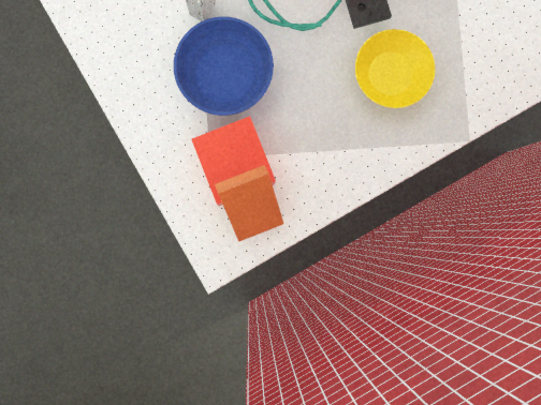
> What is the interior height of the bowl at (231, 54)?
4 cm
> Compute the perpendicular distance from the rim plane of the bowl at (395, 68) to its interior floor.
3 cm
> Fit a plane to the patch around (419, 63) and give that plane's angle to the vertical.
46 degrees
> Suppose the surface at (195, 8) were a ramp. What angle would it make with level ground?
90 degrees
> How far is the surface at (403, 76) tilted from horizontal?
0 degrees
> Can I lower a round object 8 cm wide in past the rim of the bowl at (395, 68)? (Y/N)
Y
